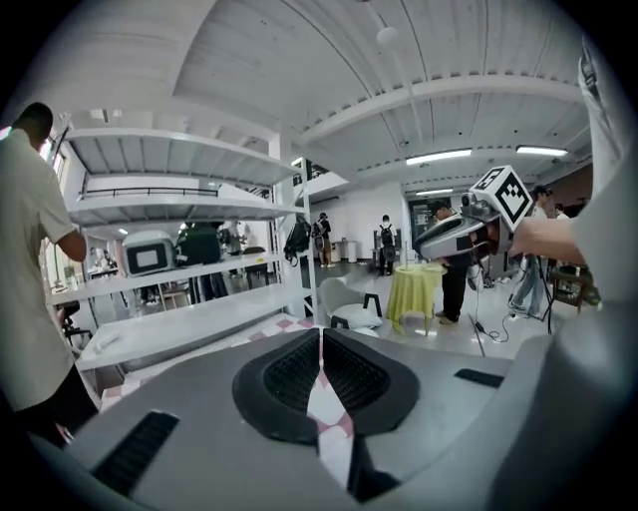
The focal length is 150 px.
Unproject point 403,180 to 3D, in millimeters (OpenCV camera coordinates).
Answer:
(2717, -2429, 4265)

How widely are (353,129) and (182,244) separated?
2740mm

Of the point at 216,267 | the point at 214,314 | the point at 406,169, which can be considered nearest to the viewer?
the point at 216,267

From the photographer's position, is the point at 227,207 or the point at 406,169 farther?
the point at 406,169

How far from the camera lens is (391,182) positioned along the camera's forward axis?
420.0cm

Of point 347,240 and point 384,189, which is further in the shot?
point 347,240

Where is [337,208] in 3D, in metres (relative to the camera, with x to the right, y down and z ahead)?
(0.612, -1.633, 5.149)

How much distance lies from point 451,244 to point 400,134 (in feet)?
10.031

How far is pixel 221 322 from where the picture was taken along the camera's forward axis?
2.821 ft

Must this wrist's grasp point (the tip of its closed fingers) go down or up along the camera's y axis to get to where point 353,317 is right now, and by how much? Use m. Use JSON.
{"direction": "down", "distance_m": 0.421}

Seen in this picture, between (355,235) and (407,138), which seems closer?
(407,138)

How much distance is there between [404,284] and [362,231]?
3.601 metres

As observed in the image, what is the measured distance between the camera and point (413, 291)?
135.5 cm

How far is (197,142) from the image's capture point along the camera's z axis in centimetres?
66.8

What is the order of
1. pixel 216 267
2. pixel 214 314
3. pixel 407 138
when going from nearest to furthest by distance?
pixel 216 267, pixel 214 314, pixel 407 138

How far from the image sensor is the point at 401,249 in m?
4.223

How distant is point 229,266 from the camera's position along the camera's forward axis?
2.940 ft

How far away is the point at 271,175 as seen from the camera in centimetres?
143.0

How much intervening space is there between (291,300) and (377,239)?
3.890 meters

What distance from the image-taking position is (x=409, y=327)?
155.8 centimetres

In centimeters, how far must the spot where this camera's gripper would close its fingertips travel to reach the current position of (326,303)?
100.7

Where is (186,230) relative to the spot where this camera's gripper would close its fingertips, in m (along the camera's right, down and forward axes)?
(-0.874, -0.212, 0.676)

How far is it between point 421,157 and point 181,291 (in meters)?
4.138

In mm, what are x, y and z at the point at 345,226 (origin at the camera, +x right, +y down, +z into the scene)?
(874, -978, 5092)

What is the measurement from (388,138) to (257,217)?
8.641ft

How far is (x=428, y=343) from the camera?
124.0 cm

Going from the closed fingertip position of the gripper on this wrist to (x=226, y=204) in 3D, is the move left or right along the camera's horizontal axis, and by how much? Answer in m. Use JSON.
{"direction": "left", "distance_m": 0.612}
